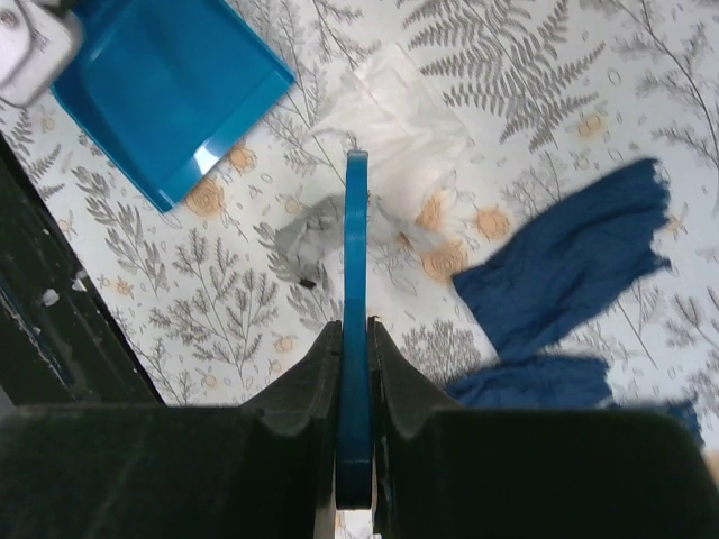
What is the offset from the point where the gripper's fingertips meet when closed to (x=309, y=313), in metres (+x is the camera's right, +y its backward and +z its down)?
(-0.034, -0.164, 0.009)

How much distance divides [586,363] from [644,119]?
0.504 feet

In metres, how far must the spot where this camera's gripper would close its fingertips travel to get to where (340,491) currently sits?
0.057

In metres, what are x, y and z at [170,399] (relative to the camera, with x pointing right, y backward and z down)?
(-0.149, -0.343, 0.098)

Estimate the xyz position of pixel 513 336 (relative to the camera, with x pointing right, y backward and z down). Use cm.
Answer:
(10.1, -29.0, 4.1)

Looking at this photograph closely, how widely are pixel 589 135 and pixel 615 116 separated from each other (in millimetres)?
18

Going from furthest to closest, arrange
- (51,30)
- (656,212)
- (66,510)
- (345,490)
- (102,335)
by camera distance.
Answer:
(102,335) → (656,212) → (51,30) → (345,490) → (66,510)

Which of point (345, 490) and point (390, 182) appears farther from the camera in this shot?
point (390, 182)

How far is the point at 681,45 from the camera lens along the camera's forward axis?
25.0 cm

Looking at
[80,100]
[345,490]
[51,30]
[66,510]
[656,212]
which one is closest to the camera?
[66,510]

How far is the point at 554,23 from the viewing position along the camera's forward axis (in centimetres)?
25.7

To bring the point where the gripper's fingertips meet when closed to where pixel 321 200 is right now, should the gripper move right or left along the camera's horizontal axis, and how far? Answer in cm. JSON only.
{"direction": "left", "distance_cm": 2.4}

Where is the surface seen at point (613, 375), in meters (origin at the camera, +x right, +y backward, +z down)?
(0.169, -0.291, 0.067)

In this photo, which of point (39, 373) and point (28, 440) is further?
point (39, 373)

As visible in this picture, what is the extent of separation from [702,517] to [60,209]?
0.390 m

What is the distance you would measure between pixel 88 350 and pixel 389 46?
12.58 inches

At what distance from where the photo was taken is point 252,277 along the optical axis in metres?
0.314

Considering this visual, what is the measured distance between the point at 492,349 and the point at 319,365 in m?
0.222

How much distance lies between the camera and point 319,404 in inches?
3.20

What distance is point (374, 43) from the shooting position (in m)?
0.273

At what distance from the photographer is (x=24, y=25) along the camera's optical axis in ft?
0.516

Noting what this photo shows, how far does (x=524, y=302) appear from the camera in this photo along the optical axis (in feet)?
0.926

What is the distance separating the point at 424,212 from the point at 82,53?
0.242 metres

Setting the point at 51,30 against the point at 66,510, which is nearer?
the point at 66,510

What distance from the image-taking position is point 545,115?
10.50 inches

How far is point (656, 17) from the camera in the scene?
0.816 ft

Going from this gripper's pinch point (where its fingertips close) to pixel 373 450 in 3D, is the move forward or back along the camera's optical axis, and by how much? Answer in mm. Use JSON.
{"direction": "back", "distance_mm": 47}
